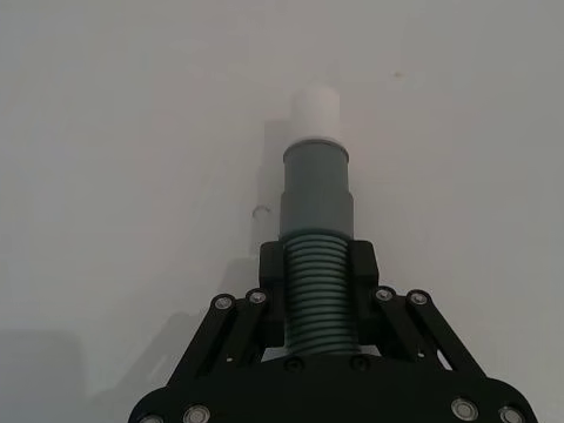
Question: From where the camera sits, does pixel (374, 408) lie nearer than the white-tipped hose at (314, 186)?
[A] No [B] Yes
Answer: [B] Yes

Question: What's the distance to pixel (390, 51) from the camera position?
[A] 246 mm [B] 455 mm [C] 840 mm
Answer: [A] 246 mm

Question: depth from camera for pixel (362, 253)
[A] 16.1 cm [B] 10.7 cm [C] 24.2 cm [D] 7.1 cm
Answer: [A] 16.1 cm

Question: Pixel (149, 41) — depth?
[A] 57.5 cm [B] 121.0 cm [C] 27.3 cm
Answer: [C] 27.3 cm

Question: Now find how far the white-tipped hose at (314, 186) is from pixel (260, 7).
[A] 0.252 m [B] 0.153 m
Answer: [B] 0.153 m

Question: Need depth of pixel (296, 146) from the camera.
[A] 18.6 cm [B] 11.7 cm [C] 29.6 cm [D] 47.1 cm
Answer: [A] 18.6 cm

